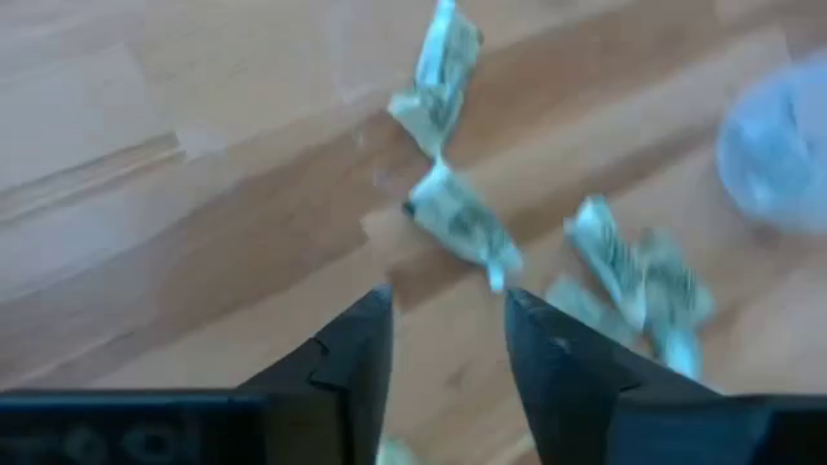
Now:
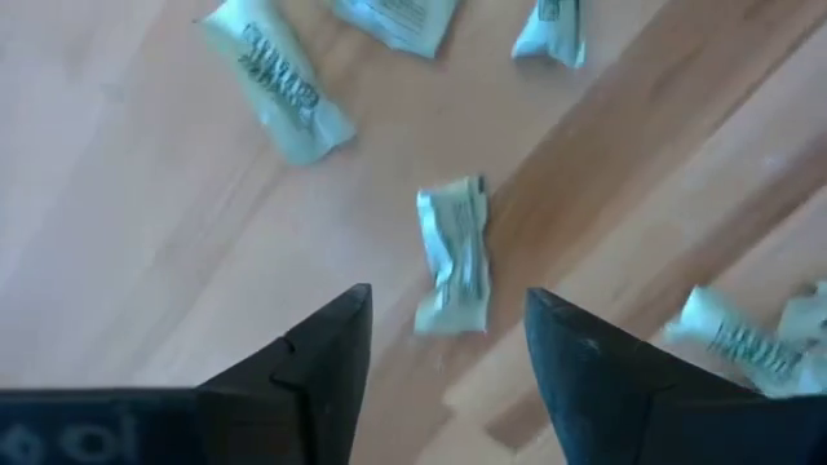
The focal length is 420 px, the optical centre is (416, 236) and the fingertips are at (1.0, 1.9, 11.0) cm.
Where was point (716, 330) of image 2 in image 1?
[598, 234]
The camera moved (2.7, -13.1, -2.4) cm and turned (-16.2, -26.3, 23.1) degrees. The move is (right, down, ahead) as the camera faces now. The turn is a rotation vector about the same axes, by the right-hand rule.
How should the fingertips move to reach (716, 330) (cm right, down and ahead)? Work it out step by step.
Match in image 1: (598, 234)
Lens distortion: small
With the camera's turn undone = (598, 234) rotated by (16.2, 26.3, -23.1) degrees = (883, -80)
Parallax in y = -80 - 330 = -410 px
Pixels from centre = -80 - 236 = -316 px
Depth = (focal length * move down - pixels from centre * move ahead) / parallax = (420 * (-13.1) - (-316) * (-2.4)) / (-410) = (-5502 - 758.4) / (-410) = -6260.4 / (-410) = 15.3 cm
Right of the camera ~ 11.1 cm
Down from the camera ~ 3.4 cm
From the fingertips = (right, down, depth) - fingertips = (11.1, 3.4, 15.3) - (1.0, 1.9, 11.0) = (10.1, 1.5, 4.3) cm
If I closed now, would that point be between the fingertips? no
